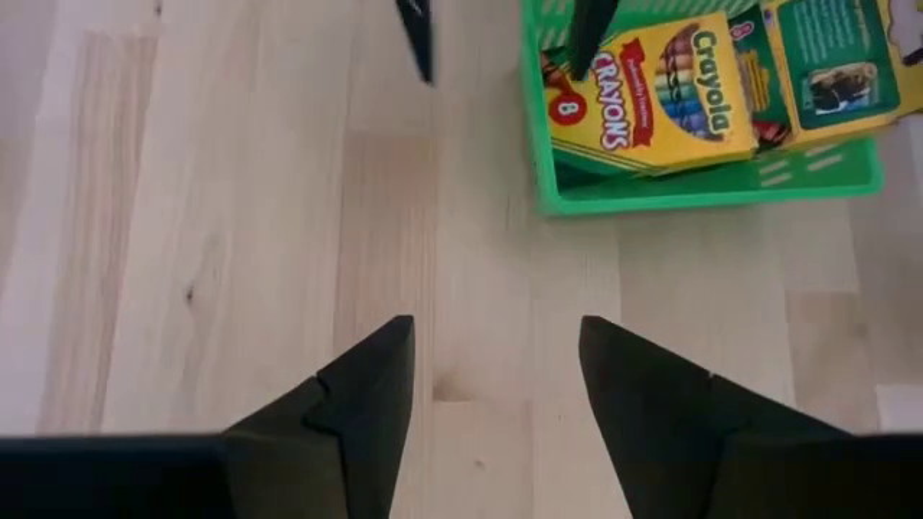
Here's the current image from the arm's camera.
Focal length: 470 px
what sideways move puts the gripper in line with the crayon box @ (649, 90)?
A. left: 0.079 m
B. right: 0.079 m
B

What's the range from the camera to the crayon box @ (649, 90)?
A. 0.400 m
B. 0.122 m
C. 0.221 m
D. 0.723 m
C

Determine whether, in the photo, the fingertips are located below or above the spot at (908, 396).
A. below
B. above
B

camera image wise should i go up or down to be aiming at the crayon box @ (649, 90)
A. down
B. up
B

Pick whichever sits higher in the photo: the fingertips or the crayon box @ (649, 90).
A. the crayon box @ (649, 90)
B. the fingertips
A

